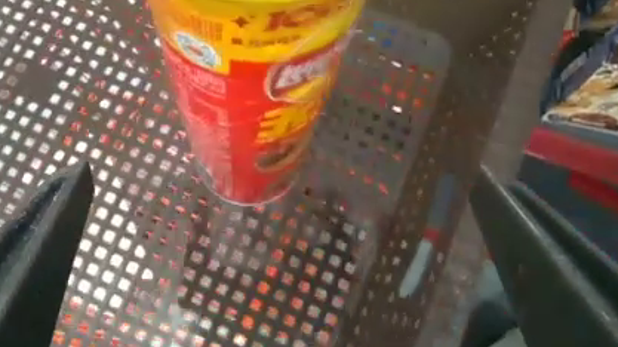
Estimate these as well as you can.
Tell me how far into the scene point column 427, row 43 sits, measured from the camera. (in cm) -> Point column 427, row 43 sits about 30.7 cm away.
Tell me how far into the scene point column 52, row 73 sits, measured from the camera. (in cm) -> Point column 52, row 73 sits about 27.3 cm away.
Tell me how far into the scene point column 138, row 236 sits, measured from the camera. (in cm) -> Point column 138, row 236 sits about 26.2 cm away.
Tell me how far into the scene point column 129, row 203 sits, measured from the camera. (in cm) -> Point column 129, row 203 sits about 26.5 cm away.
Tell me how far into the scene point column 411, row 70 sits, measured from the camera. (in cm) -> Point column 411, row 70 sits about 30.3 cm away.
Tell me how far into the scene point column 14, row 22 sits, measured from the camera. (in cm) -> Point column 14, row 22 sits about 27.7 cm away.
